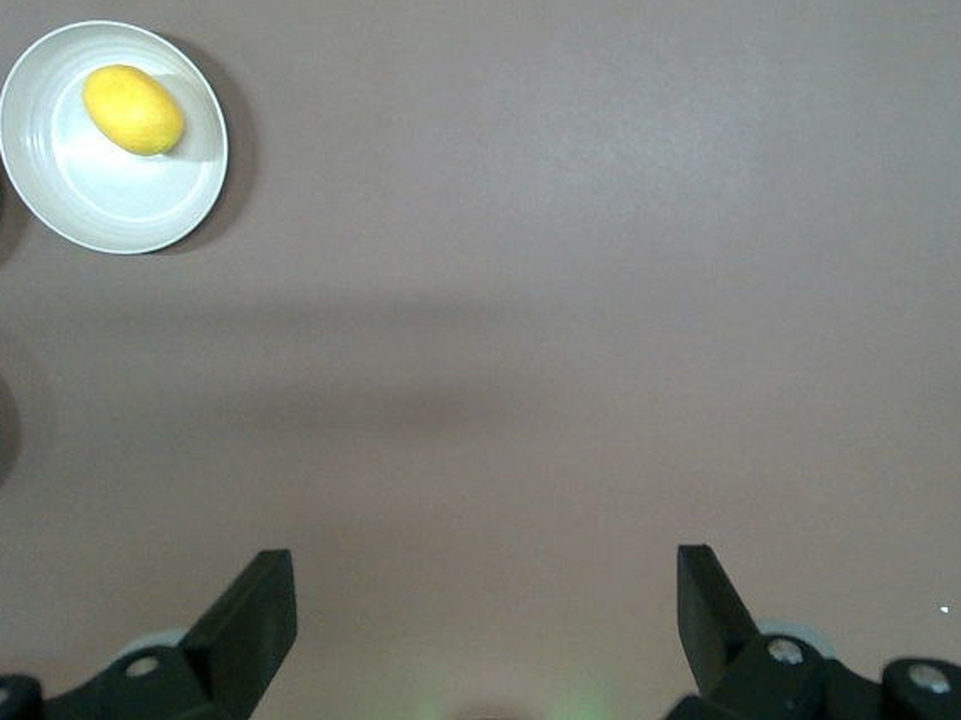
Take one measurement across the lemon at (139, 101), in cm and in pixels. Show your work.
Real size: about 6.2 cm
Opposite edges: (106, 136), (159, 82)
Size in the image = sqrt((159 - 106)^2 + (136 - 82)^2) = 76 px
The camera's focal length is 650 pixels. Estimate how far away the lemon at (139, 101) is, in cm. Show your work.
Distance = focal length * real size / size in the image = 650 * 6.2 / 76 = 53.0 cm
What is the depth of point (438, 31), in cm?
57.7
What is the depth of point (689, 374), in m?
0.631
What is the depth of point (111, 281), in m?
0.613
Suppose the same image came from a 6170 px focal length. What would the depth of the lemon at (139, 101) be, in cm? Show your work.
Distance = focal length * real size / size in the image = 6170 * 6.2 / 76 = 503.3 cm
